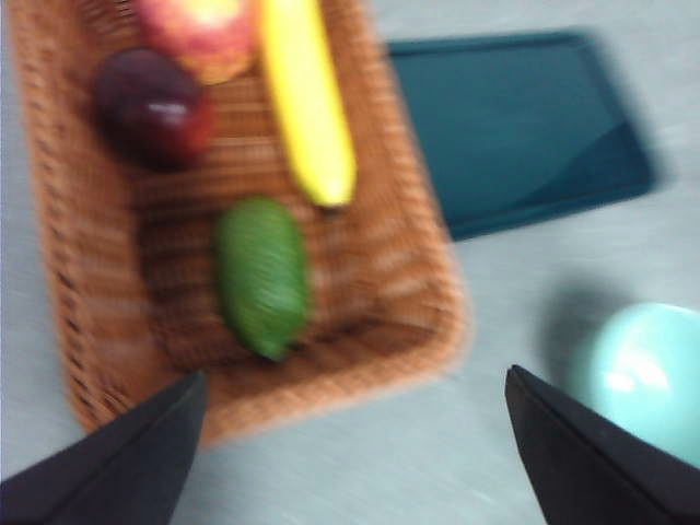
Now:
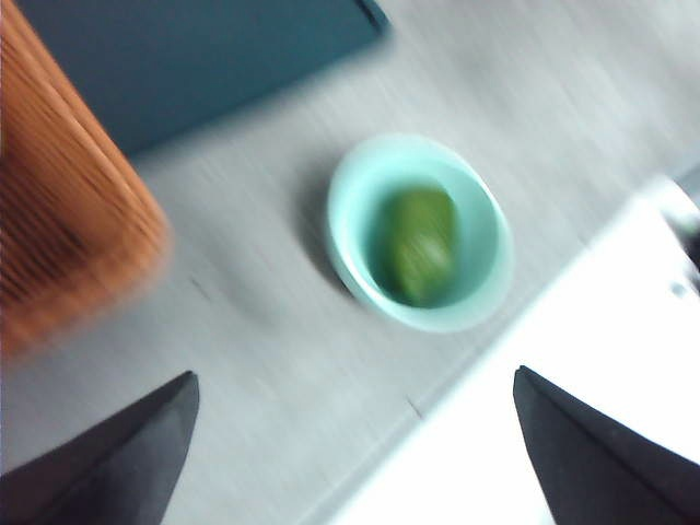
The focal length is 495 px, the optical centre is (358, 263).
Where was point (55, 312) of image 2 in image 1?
[368, 361]
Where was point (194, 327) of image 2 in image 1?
[431, 399]
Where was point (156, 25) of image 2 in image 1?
[469, 124]
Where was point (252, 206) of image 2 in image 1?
[505, 305]
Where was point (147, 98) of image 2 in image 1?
[446, 186]
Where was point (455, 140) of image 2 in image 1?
out of view
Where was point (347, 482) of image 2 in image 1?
out of view
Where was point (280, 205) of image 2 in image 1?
[529, 312]
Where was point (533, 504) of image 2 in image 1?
out of view
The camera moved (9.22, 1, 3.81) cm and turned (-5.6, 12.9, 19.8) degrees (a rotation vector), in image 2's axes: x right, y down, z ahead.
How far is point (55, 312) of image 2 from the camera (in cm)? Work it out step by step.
In image 1: (368, 361)
Lens distortion: small
With the camera's turn undone = (368, 361) rotated by (5.6, -12.9, -19.8) degrees = (283, 323)
Shift in x = 283 - 55 = 228 px
Pixels from centre = 283 - 358 = -75 px
Depth = (focal length * move right - pixels from centre * move ahead) / shift = (495 * 9.22 - (-75) * 3.81) / 228 = (4563.9 - (-285.75)) / 228 = 4849.65 / 228 = 21.3 cm
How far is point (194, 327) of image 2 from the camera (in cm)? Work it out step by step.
In image 1: (431, 399)
Lens distortion: small
With the camera's turn undone = (431, 399) rotated by (5.6, -12.9, -19.8) degrees = (353, 334)
Shift in x = 353 - 194 = 159 px
Pixels from centre = 353 - 358 = -5 px
Depth = (focal length * move right - pixels from centre * move ahead) / shift = (495 * 9.22 - (-5) * 3.81) / 159 = (4563.9 - (-19.05)) / 159 = 4582.95 / 159 = 28.8 cm
